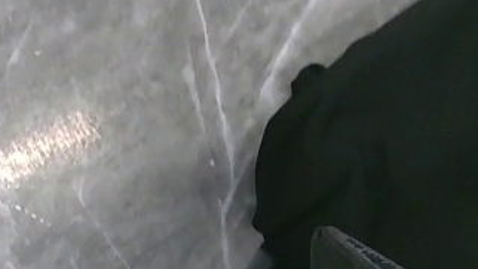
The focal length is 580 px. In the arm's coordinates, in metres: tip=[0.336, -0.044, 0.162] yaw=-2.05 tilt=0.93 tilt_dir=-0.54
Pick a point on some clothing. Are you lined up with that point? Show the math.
Clothing: pixel (469, 141)
Spot straight below the gripper: (131, 216)
Gap right in the image ≈ 0.172 m
Gap up in the image ≈ 0.040 m
Image right, in the arm's axes = (cos(yaw), sin(yaw)) = (cos(-2.05), sin(-2.05)) = (-0.461, -0.887)
Image up, in the arm's axes = (-sin(yaw), cos(yaw)) = (0.887, -0.461)
Move = gap right · image right + gap up · image up = 0.172 · (-0.461, -0.887) + 0.040 · (0.887, -0.461) = (-0.044, -0.171) m
Goal = tip + move = (0.336, -0.044) + (-0.044, -0.171) = (0.292, -0.215) m
Length of the move = √((-0.044)² + (-0.171)²) = 0.177 m
Lined up (within 0.02 m)? 0.177 ≥ 0.02, so no
